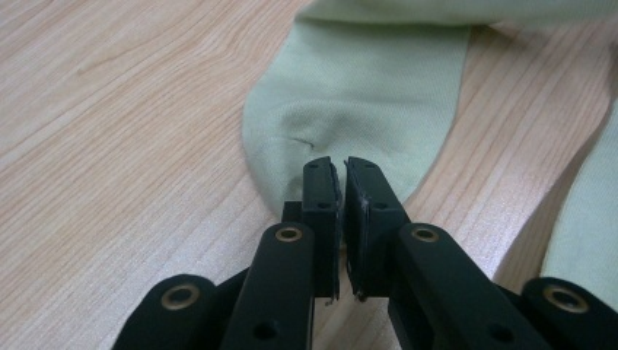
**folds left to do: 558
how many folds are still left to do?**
there are 558 folds left to do.

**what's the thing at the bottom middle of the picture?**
it's a black gripper with two fingers.

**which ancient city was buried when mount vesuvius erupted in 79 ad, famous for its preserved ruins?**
pompeii

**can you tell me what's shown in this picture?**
a black two-fingered gripper is over some pale green fabric on a light wood-grain surface.

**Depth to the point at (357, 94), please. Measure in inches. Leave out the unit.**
4.7

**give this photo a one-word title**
fabric

